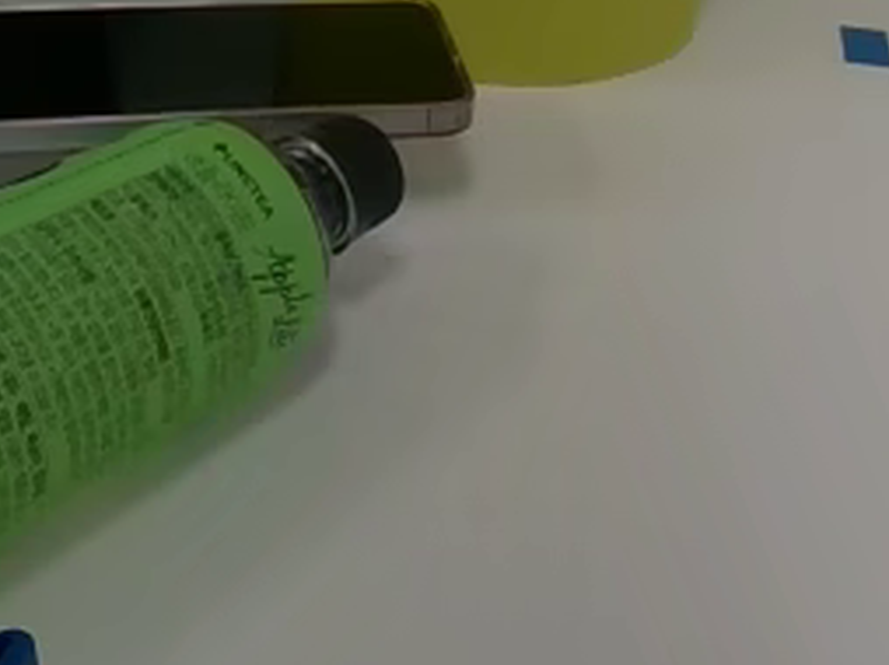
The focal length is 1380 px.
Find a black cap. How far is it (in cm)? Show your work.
Pixel: (362, 159)
Endpoints: (340, 117), (386, 220)
Size in pixels = sqrt((386 - 340)^2 + (220 - 117)^2) = 113 px
Actual size ≈ 2.8 cm
Distance = focal length * actual size / size in pixels = 1380 * 2.8 / 113 = 34.2 cm
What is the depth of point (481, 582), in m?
0.281
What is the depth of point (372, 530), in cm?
29.0
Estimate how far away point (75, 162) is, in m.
0.289
